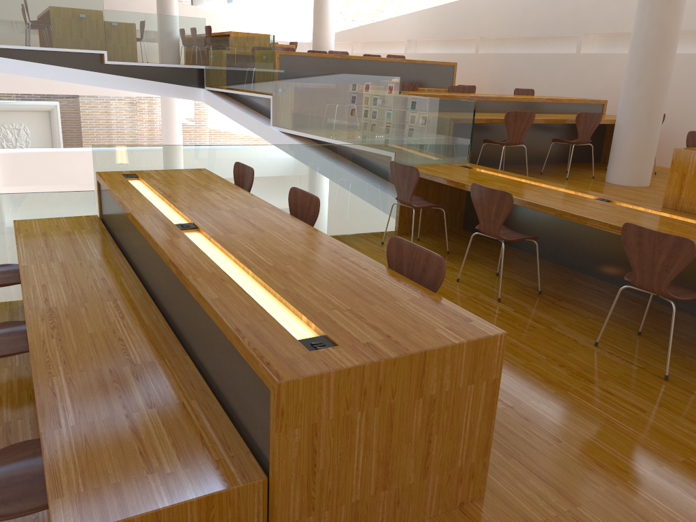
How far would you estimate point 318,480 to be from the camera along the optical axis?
1640 millimetres

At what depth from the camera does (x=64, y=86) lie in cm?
1336

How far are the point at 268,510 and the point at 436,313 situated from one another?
30.9 inches

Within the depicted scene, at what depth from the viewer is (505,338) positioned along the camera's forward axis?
1848 mm

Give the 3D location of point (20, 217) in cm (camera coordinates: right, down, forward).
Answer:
(-222, -29, 409)

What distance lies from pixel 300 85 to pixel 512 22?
408 centimetres

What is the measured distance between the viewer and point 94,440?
1.74 metres

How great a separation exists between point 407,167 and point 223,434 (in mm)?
3089

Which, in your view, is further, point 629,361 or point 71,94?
point 71,94

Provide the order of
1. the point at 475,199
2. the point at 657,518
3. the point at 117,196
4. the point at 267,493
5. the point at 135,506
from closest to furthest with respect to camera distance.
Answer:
the point at 135,506
the point at 267,493
the point at 657,518
the point at 117,196
the point at 475,199

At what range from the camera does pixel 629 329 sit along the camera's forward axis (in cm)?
349

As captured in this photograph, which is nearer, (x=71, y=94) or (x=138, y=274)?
(x=138, y=274)

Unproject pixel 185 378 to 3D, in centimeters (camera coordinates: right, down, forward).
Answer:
(-57, 41, 211)

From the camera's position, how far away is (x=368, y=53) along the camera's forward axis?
13.5 metres

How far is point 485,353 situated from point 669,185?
107 inches

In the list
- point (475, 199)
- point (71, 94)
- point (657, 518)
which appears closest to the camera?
point (657, 518)

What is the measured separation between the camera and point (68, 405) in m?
1.90

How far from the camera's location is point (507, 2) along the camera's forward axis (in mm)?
9746

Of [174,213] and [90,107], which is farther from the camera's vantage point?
[90,107]

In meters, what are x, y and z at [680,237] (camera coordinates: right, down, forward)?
(1.53, -0.11, 2.76)

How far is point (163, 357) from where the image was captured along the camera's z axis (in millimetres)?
2249

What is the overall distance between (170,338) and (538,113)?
19.5 ft

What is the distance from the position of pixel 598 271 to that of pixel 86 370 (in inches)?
139
